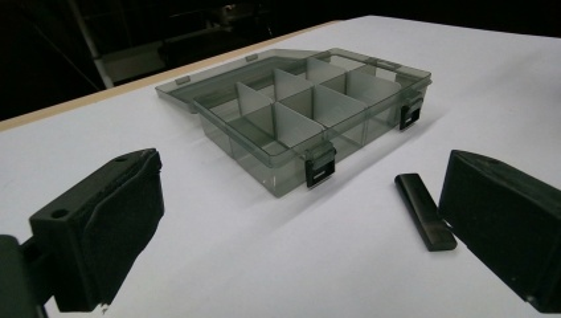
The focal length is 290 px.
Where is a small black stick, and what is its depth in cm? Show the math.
Pixel: (425, 211)
Opposite edges: (403, 173), (444, 249)
Apparent size = sqrt((444 - 403)^2 + (249 - 173)^2) = 86 px
Real size: about 6.0 cm
Distance = focal length * real size / apparent size = 290 * 6.0 / 86 = 20.2 cm
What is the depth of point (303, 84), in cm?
28.4
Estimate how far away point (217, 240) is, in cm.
19.0
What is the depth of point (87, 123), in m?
0.333
